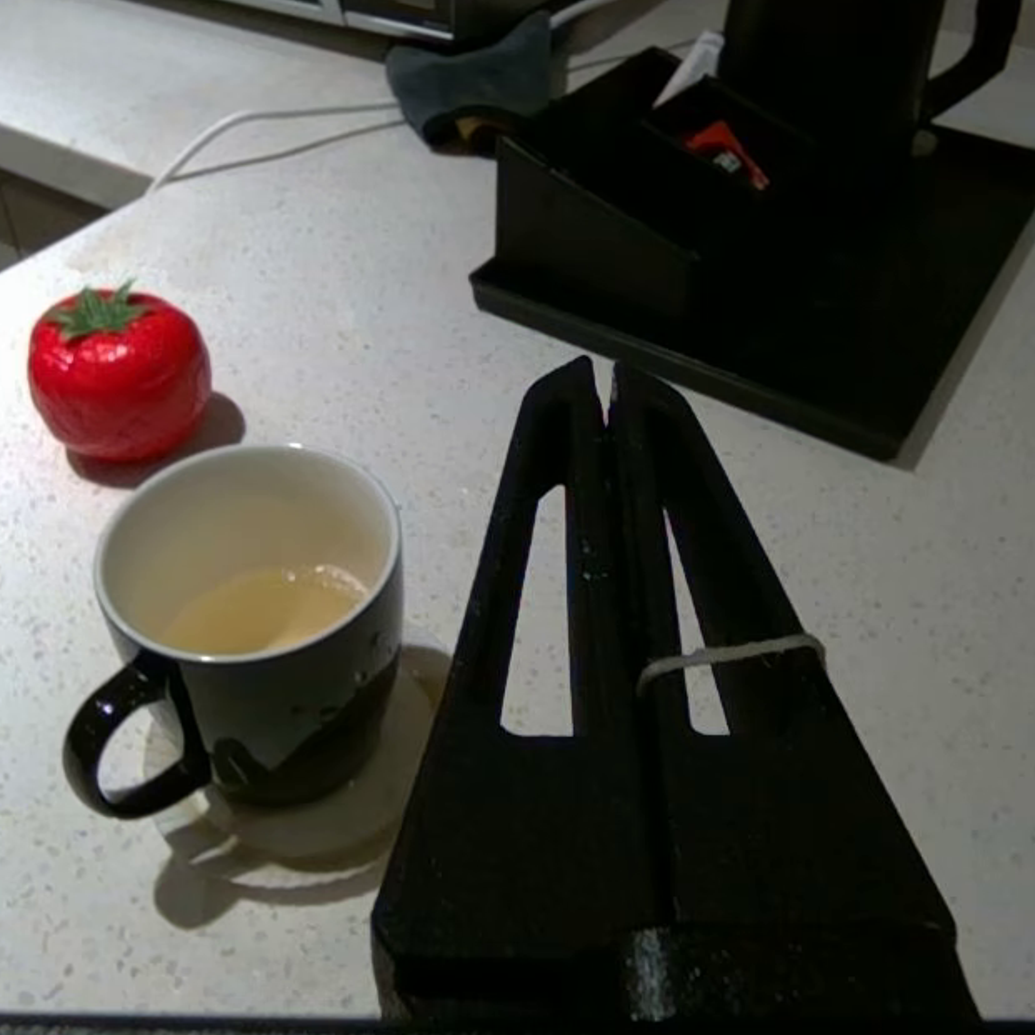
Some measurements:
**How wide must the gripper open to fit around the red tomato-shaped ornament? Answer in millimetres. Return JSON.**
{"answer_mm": 74}

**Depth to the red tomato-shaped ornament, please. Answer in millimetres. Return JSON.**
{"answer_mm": 451}

